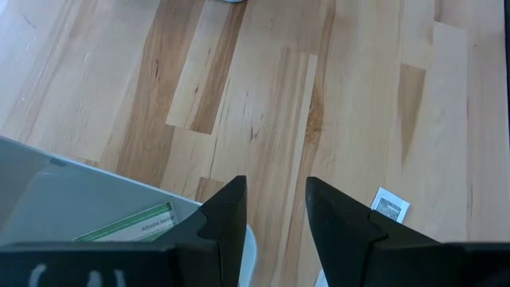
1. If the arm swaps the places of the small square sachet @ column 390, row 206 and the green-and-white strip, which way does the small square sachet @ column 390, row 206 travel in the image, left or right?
Left
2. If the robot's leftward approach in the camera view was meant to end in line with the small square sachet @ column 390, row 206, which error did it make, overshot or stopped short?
Overshot
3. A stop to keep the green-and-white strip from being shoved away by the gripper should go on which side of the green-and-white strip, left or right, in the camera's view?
Left
